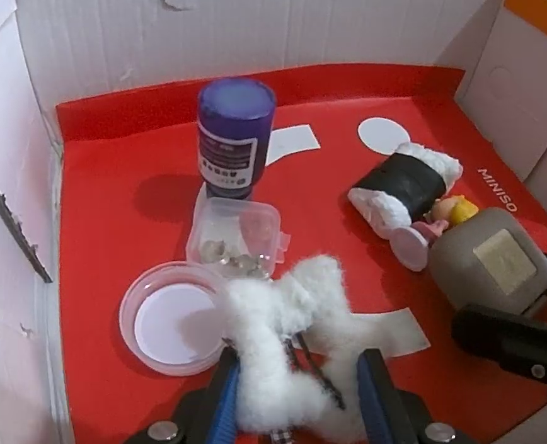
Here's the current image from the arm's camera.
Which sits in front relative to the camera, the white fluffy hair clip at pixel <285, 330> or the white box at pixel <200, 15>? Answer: It looks like the white fluffy hair clip is nearer.
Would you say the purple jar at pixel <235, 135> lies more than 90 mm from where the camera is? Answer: yes
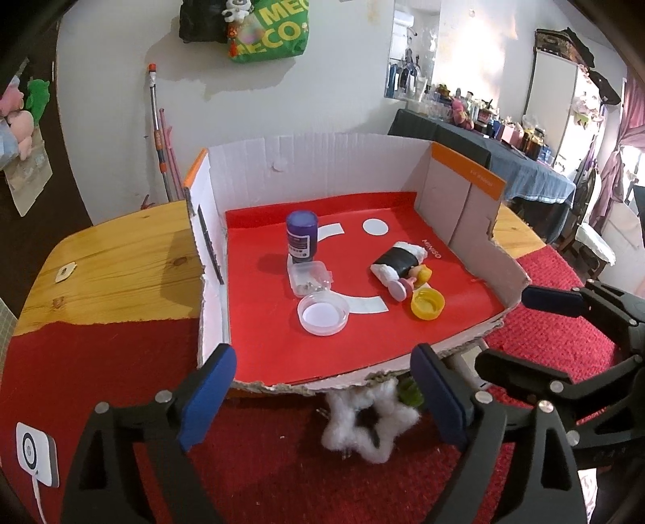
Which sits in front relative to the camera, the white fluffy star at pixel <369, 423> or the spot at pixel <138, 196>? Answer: It looks like the white fluffy star at pixel <369, 423> is nearer.
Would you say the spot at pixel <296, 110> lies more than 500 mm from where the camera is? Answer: yes
